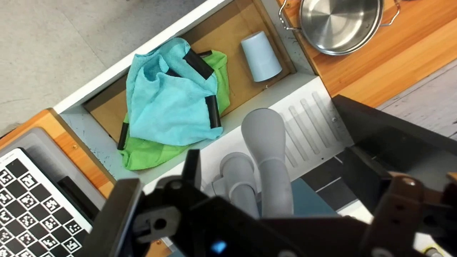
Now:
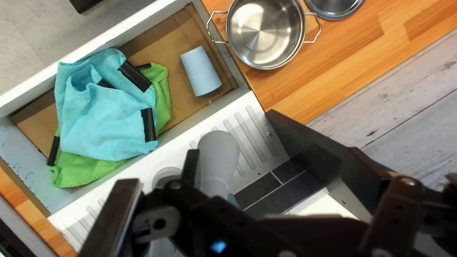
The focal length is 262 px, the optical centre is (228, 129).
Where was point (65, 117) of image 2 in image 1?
[134, 105]
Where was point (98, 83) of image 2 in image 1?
[166, 72]
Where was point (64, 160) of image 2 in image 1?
[131, 145]
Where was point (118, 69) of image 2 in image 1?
[183, 58]
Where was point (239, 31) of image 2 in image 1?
[309, 16]
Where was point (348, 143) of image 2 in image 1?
[432, 130]
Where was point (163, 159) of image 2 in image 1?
[230, 144]
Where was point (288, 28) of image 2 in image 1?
[361, 11]
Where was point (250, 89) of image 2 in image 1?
[316, 75]
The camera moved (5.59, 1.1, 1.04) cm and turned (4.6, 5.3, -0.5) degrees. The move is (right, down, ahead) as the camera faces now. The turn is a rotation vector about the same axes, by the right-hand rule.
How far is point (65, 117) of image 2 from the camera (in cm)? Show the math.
Match in image 1: (134, 105)
Lens distortion: small
Without the rotation = (134, 105) rotated by (-4.6, -5.3, 0.5) degrees = (106, 125)
Parallax in x = 106 - 65 = 41 px
Pixels from centre = 106 - 228 = -122 px
Depth = (focal length * move right - pixels from centre * move ahead) / parallax = (262 * 5.59 - (-122) * 1.04) / 41 = (1464.58 - (-126.88)) / 41 = 1591.46 / 41 = 38.8 cm
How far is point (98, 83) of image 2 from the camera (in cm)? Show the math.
Match in image 1: (166, 72)
Lens distortion: small
Without the rotation = (166, 72) rotated by (-4.6, -5.3, 0.5) degrees = (141, 92)
Parallax in x = 141 - 98 = 43 px
Pixels from centre = 141 - 228 = -87 px
Depth = (focal length * move right - pixels from centre * move ahead) / parallax = (262 * 5.59 - (-87) * 1.04) / 43 = (1464.58 - (-90.48)) / 43 = 1555.06 / 43 = 36.2 cm
